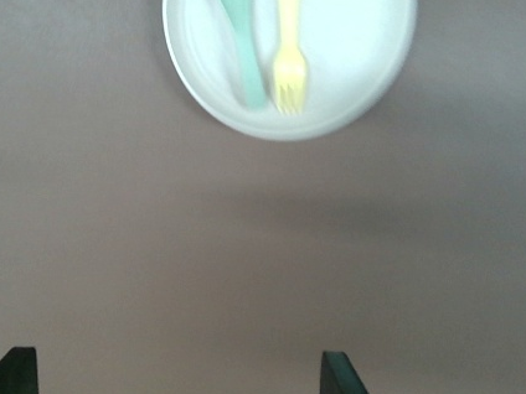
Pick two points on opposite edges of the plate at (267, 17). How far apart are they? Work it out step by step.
Physical size ≈ 20.9 cm
Opposite edges: (163, 17), (414, 17)
Size in the image = 414 − 163 = 251 px
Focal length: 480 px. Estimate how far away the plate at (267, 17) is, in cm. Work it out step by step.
Depth = focal length × physical size ÷ size in the image = 480 × 20.9 ÷ 251 = 40.0 cm
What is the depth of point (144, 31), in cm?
41.0
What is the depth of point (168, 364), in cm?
48.9
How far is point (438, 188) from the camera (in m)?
0.441
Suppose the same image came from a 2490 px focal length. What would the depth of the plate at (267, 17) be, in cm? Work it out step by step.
Depth = focal length × physical size ÷ size in the image = 2490 × 20.9 ÷ 251 = 207.3 cm
